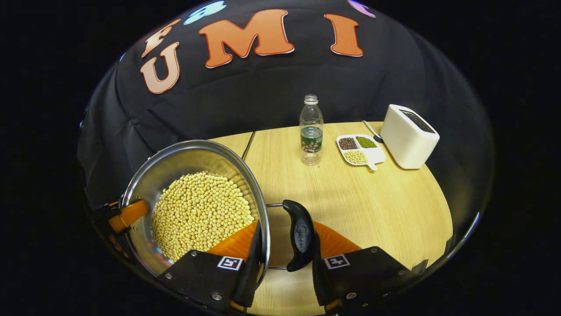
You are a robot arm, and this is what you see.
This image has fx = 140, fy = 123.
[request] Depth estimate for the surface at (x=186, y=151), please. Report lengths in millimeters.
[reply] 197 mm.
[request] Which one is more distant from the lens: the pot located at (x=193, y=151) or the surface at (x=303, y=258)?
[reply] The pot located at (x=193, y=151).
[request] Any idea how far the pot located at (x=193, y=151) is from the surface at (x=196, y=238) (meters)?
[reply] 0.149 m.
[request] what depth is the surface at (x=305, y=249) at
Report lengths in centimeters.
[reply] 10.3 cm.
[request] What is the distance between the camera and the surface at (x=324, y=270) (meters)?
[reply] 0.060 m.
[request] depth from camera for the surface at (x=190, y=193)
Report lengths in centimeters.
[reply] 20.3 cm.
